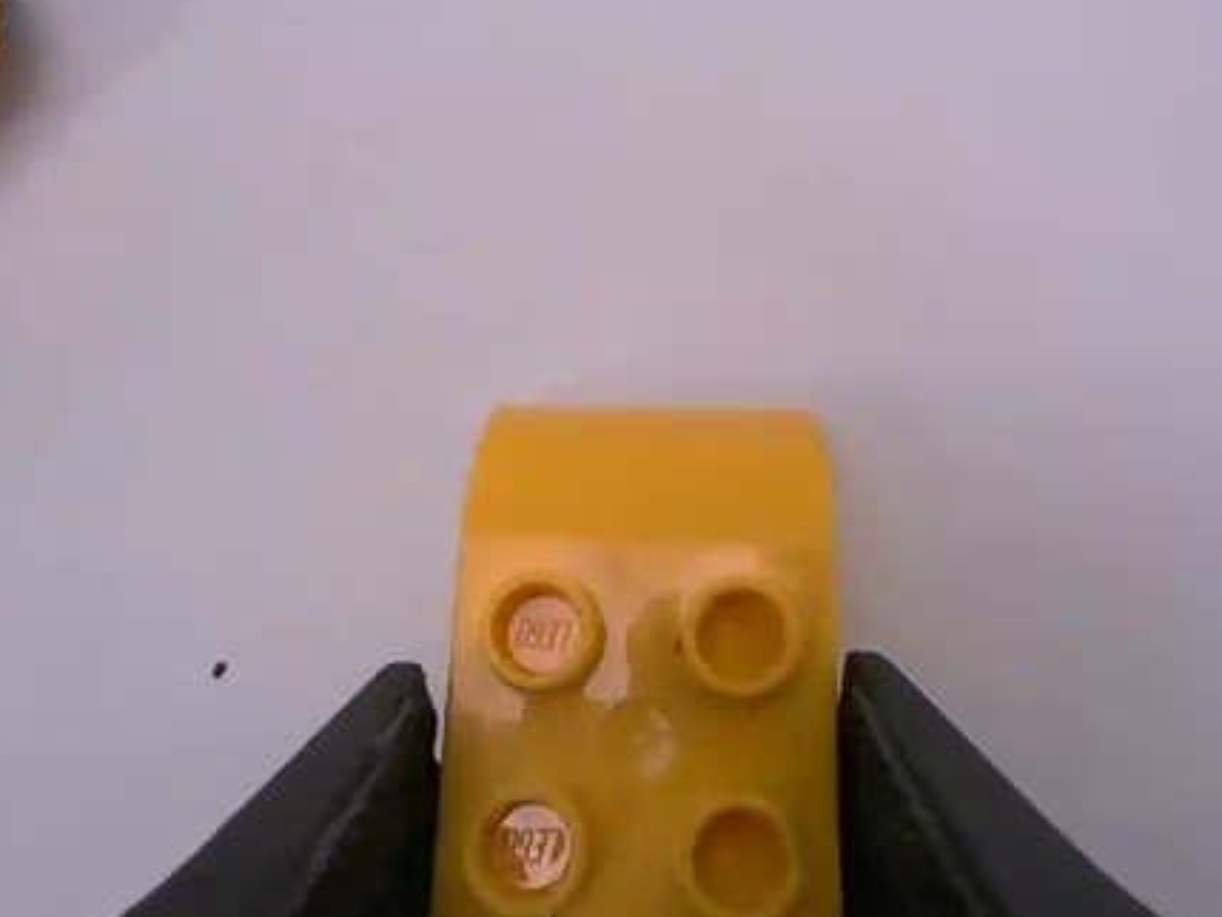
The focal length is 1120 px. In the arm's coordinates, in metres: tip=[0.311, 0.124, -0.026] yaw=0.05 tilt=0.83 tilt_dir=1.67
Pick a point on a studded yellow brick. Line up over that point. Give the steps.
Studded yellow brick: at (642, 730)
Spot straight below the gripper: (638, 721)
Offset right in the image ≈ 0.001 m
Offset up in the image ≈ -0.001 m
Image right, in the arm's axes = (cos(yaw), sin(yaw)) = (cos(0.05), sin(0.05)) = (0.999, 0.050)
Image up, in the arm's axes = (-sin(yaw), cos(yaw)) = (-0.050, 0.999)
Move = offset right · image right + offset up · image up = 0.001 · (0.999, 0.050) + (-0.001) · (-0.050, 0.999) = (0.001, -0.001) m
New position = tip + move = (0.311, 0.124) + (0.001, -0.001) = (0.312, 0.123) m
Length of the move = √(0.001² + (-0.001)²) = 0.001 m
Already lined up (within 0.02 m)? 0.001 < 0.02, so yes
